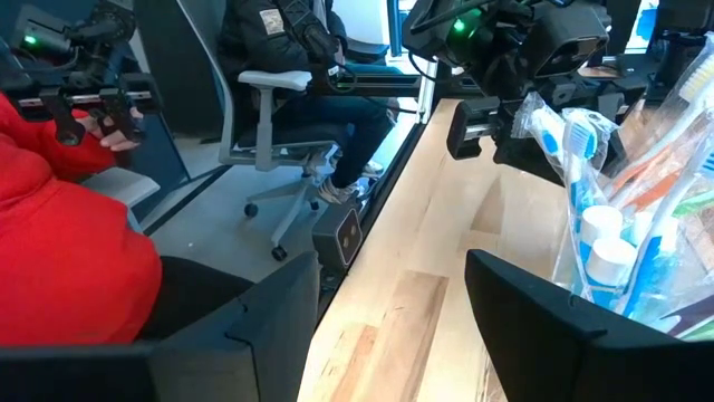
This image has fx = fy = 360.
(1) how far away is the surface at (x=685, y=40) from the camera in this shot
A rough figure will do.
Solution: 514 millimetres.
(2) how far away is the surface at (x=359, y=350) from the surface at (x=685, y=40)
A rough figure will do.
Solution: 625 millimetres.
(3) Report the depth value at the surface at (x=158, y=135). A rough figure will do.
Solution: 1988 millimetres.
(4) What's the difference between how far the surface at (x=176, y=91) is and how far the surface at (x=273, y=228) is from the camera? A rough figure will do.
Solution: 800 millimetres.
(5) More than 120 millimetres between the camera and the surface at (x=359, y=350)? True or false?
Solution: True.
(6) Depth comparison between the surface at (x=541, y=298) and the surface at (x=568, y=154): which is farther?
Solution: The surface at (x=568, y=154).
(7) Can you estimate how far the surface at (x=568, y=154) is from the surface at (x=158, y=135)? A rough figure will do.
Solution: 2195 millimetres.
